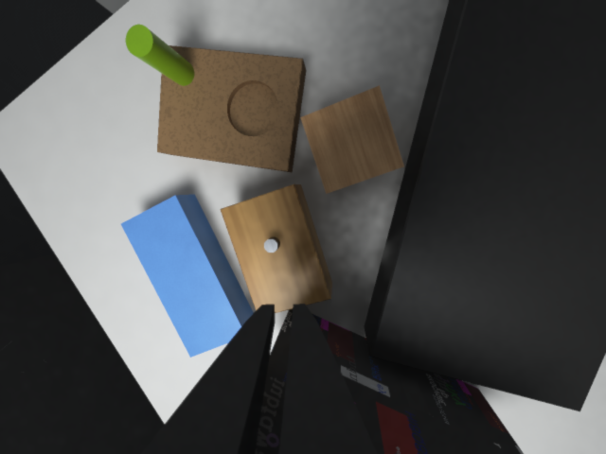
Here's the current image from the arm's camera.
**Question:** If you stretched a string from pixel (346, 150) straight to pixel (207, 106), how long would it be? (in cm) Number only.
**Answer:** 8

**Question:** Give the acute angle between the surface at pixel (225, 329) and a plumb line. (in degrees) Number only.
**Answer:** 90

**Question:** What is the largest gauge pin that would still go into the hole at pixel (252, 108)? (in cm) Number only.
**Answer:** 3

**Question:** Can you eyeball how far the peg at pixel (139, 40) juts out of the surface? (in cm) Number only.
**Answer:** 3

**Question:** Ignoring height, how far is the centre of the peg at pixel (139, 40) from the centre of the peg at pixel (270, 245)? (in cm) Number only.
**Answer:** 10

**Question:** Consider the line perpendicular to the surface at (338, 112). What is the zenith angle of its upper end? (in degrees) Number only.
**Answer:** 0

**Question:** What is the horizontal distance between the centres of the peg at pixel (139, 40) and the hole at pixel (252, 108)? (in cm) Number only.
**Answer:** 4

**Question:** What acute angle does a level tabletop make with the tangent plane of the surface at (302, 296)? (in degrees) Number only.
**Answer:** 0

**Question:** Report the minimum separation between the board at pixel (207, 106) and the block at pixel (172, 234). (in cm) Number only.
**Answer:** 2

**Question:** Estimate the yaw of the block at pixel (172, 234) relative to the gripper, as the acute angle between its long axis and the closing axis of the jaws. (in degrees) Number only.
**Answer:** 66

